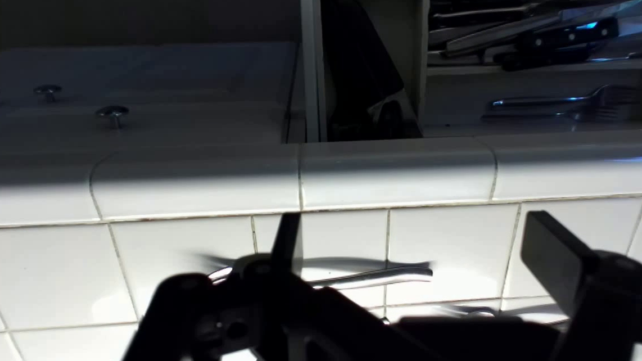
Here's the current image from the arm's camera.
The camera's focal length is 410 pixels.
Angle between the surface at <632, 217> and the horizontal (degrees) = 0°
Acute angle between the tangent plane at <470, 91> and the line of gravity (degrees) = 80°
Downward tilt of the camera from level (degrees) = 64°
